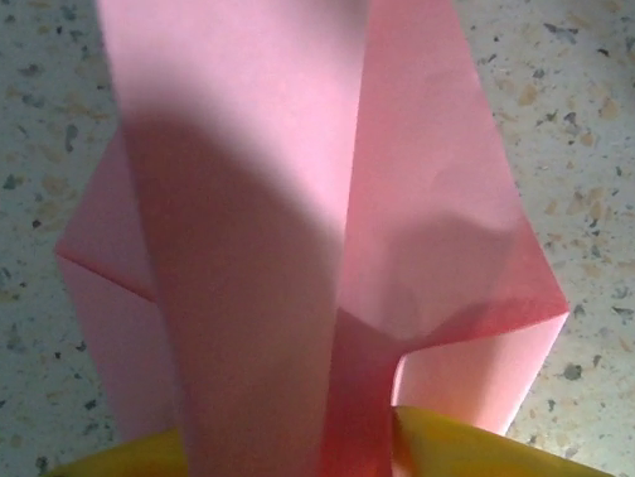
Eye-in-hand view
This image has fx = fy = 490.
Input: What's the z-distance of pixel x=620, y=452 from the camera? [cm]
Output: 9.7
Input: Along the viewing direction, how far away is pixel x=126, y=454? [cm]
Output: 7.0
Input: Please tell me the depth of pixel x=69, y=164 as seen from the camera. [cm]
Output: 9.0
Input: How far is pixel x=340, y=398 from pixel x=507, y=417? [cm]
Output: 3.5
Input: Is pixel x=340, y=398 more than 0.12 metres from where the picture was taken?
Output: No
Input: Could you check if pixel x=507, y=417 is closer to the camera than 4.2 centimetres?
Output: No
